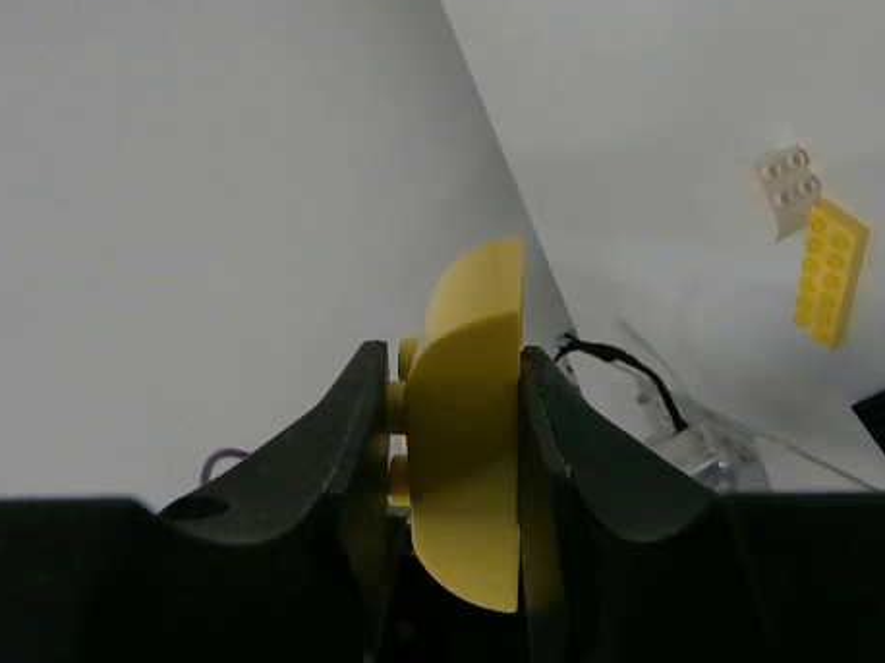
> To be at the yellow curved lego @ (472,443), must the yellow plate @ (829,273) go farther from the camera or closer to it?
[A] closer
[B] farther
A
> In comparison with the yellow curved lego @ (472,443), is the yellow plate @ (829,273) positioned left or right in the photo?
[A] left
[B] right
B
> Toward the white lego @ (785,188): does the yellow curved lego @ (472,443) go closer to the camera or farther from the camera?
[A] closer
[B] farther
B
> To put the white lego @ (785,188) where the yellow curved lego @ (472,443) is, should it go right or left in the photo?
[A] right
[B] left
B
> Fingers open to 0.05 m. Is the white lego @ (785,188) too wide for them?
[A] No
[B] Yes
A
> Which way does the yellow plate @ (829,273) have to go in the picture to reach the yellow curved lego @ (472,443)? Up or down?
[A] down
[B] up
A
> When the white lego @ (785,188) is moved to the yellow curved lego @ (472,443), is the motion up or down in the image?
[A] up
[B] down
B
